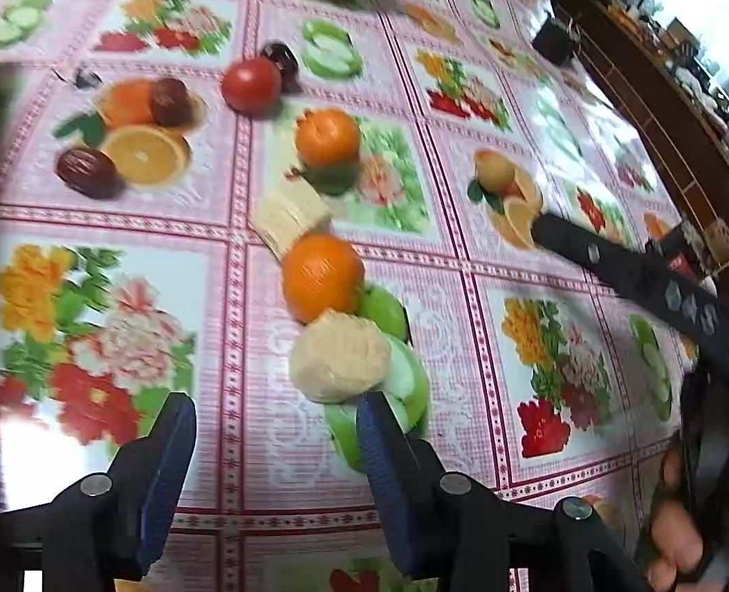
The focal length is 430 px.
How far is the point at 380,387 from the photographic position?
0.580ft

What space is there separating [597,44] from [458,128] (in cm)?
108.5

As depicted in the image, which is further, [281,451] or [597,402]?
[597,402]

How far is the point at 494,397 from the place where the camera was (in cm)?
20.0

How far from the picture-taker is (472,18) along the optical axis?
45.2 centimetres

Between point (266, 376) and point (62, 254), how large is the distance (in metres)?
0.101

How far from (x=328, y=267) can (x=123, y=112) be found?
148mm

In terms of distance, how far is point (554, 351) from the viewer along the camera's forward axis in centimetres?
23.3

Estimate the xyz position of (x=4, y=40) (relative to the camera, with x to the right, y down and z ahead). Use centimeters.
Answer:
(-23.7, -18.3, 17.4)

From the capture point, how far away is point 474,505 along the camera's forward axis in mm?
75

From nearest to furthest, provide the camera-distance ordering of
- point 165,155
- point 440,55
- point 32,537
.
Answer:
point 32,537
point 165,155
point 440,55

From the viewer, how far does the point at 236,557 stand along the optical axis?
12.3cm

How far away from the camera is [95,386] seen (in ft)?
0.423

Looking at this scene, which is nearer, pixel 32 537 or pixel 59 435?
pixel 32 537

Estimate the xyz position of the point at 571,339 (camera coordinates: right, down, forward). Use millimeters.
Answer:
(132, 27, 245)

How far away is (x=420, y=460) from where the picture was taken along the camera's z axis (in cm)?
9.2

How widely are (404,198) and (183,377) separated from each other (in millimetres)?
154

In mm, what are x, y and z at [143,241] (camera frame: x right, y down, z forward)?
(-93, -24, 162)

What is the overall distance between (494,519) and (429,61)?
14.29 inches

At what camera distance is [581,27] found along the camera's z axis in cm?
99.5

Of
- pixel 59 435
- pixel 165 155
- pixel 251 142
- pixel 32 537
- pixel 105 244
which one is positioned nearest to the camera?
pixel 32 537

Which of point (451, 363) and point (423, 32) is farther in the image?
point (423, 32)

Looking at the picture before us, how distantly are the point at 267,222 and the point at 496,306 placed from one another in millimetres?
132
